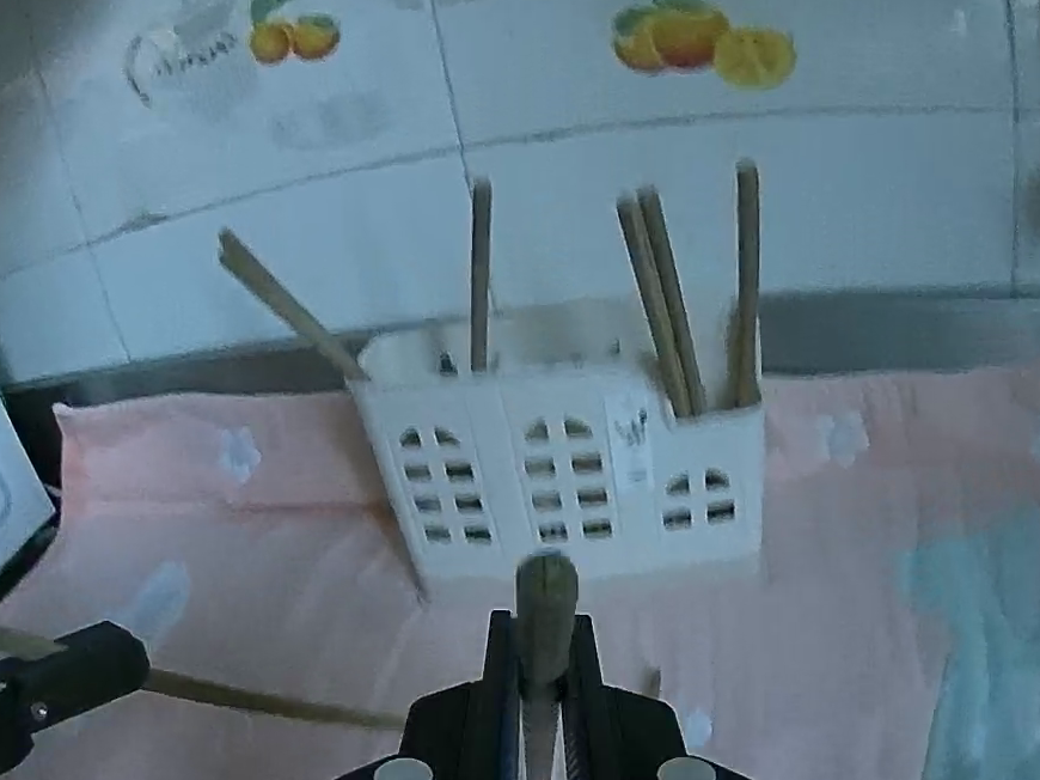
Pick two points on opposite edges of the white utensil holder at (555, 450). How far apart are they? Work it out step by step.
Real size ≈ 18.7 cm
Edges: (379, 465), (763, 425)
Apparent size = √((763 − 379)² + (465 − 425)²) = 386 px
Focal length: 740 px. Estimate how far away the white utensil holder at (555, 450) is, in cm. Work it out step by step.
Distance from the camera = focal length × real size ÷ apparent size = 740 × 18.7 ÷ 386 = 35.8 cm
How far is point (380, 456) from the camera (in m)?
0.36
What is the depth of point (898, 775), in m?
0.26
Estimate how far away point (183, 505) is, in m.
0.55
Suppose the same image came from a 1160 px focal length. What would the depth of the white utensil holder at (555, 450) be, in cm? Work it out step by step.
Distance from the camera = focal length × real size ÷ apparent size = 1160 × 18.7 ÷ 386 = 56.2 cm
